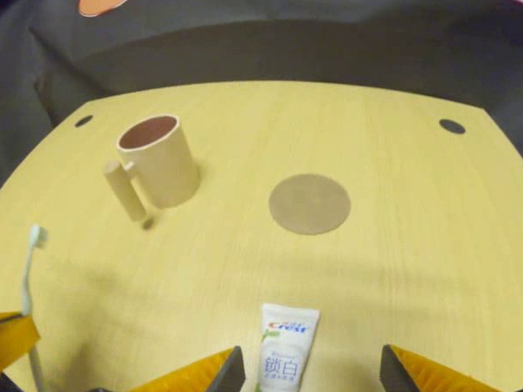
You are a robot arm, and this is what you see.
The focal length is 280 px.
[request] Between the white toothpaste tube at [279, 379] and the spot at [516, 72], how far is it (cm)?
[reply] 73 centimetres.
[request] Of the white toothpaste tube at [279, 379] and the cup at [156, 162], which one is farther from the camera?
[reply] The cup.
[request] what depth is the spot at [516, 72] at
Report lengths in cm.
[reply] 35 centimetres.
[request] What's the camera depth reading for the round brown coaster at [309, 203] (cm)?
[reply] 31 centimetres.
